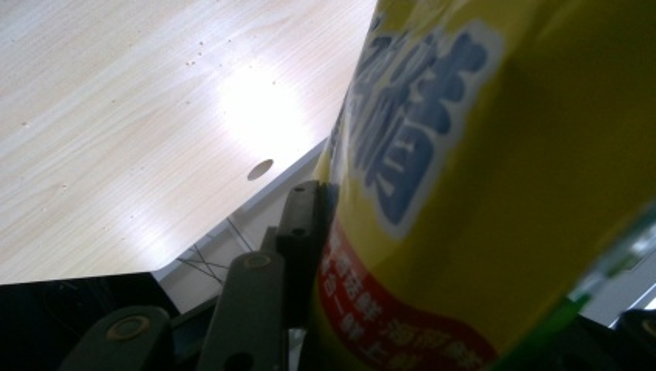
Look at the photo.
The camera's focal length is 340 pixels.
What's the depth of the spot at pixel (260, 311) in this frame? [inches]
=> 2.6 in
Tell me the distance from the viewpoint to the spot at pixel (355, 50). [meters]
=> 0.421 m
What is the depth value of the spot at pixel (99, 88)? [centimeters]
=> 22.7 cm
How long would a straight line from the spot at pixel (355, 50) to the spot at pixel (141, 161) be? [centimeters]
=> 27.7 cm
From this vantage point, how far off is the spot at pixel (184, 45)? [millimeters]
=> 244 mm
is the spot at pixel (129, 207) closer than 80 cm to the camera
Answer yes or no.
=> Yes
